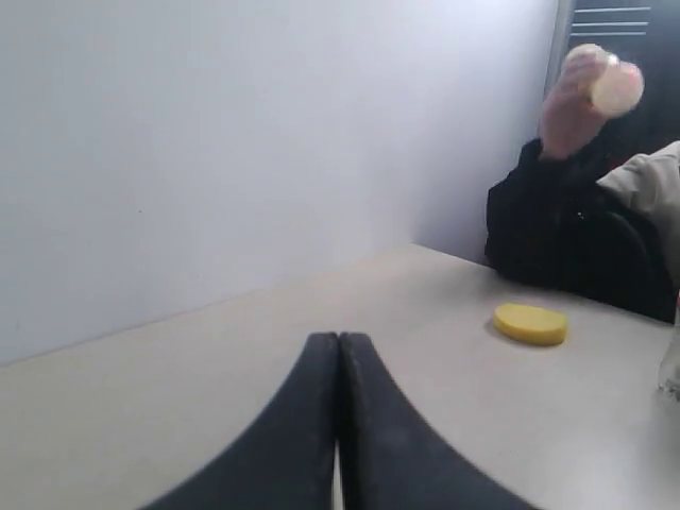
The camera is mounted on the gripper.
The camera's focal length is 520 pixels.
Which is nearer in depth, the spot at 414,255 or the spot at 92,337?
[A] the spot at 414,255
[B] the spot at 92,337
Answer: B
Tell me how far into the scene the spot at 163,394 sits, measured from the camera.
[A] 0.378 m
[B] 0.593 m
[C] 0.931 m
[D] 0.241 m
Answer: B
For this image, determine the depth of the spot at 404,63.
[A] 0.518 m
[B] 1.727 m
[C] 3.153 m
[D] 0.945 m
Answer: D
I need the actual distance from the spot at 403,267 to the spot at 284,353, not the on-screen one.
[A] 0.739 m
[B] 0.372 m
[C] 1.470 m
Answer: B
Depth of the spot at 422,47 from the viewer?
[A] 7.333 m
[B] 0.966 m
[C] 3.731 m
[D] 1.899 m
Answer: B
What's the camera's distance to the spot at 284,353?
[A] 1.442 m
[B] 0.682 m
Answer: B
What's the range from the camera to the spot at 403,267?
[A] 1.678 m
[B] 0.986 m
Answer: B
